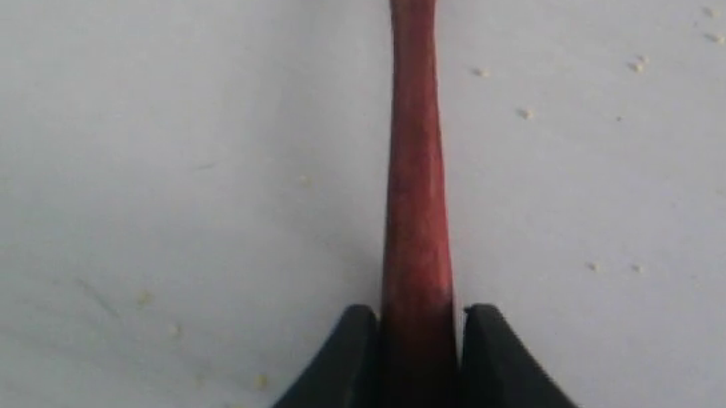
**Question:** my fingertips and the wooden spoon seen at (419,399): how far apart (cm)? Number only.
**Answer:** 1.6

